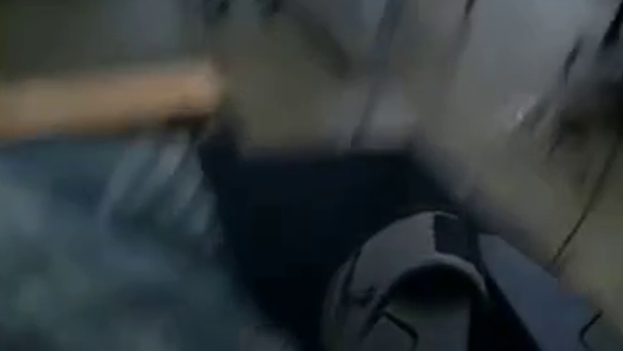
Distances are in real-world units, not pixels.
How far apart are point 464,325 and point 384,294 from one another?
1.4cm

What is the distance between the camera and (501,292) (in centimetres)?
7.9

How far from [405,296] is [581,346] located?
22 millimetres

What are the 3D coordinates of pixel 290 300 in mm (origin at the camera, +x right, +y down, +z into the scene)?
(-13, 87, 445)

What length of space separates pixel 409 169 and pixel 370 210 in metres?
0.039

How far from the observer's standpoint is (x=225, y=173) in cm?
37.3

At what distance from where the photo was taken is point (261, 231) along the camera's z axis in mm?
404

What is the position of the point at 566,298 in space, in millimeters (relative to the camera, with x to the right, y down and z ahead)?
(32, 15, 74)

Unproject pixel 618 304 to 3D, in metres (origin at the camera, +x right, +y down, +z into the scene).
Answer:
(0.976, 0.412, 1.874)

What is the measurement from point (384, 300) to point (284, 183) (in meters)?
0.312

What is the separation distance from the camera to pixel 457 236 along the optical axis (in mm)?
98

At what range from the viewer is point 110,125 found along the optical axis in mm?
779

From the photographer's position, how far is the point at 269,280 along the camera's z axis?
1.410 ft

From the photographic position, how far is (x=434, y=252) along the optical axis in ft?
0.295

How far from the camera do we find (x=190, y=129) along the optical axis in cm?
80.0

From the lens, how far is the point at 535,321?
0.228 feet
